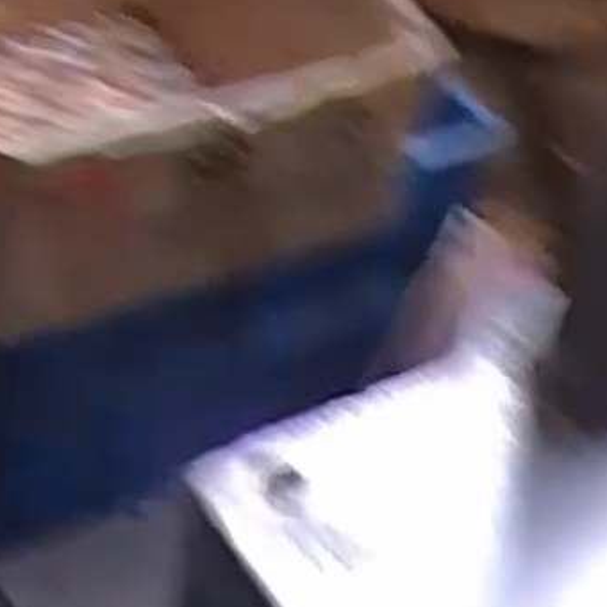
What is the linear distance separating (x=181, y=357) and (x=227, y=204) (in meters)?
0.283

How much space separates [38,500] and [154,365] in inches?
5.39

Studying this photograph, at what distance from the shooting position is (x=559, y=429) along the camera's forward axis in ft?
2.038

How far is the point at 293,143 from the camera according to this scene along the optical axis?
0.836 meters

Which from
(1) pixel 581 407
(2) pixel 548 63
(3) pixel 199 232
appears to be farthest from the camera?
(2) pixel 548 63

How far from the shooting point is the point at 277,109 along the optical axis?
753 mm

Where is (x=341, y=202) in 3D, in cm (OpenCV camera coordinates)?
(2.3, -6.1, 87.0)

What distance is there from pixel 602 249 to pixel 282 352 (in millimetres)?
492

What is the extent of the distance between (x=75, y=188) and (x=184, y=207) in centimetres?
7.1

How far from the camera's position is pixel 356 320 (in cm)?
101.5

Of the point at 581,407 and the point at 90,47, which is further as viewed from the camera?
the point at 90,47

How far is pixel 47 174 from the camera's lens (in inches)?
28.35

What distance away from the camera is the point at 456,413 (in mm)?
629

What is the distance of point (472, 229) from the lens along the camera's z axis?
3.640 ft

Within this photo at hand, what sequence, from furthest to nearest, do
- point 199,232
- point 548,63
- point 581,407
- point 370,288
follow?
point 548,63, point 370,288, point 199,232, point 581,407

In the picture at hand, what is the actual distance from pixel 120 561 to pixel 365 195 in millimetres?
367

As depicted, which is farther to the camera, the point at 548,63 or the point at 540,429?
the point at 548,63

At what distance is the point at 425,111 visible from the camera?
977mm

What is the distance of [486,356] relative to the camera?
0.635 meters

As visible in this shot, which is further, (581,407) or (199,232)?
(199,232)

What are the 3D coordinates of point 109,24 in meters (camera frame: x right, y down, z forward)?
(-0.138, -0.199, 1.005)

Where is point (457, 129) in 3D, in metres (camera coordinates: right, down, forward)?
(0.107, -0.121, 0.999)

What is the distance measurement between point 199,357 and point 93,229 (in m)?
0.316
